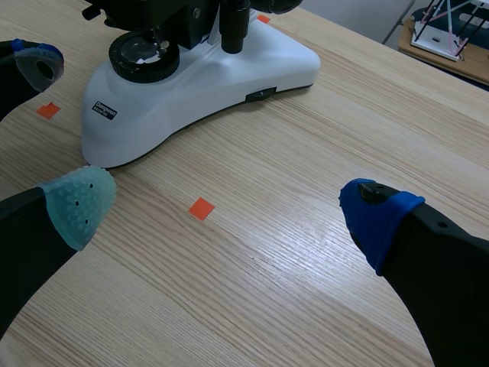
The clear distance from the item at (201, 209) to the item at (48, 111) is 19.7 cm.
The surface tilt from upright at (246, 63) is 72 deg.
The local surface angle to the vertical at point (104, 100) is 71 deg.
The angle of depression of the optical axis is 61 deg.
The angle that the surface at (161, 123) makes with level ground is 89 deg.
